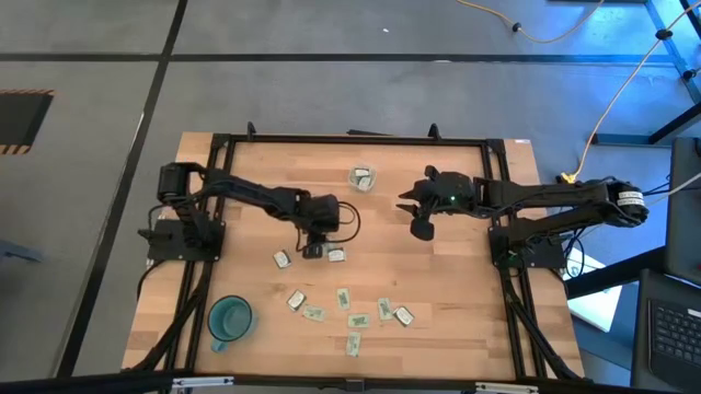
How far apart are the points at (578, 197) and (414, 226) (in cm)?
34.0
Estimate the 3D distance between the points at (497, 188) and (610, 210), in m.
0.211
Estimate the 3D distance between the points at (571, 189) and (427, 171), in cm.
31.1
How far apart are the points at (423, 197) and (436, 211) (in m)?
0.071
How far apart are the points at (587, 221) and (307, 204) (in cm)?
64.1
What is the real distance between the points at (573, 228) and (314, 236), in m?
0.642
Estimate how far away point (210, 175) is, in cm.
71.0
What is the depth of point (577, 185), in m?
0.699
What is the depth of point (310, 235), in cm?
98.7
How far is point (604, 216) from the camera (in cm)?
70.1
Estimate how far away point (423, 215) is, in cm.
85.6
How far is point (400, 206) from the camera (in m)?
0.911
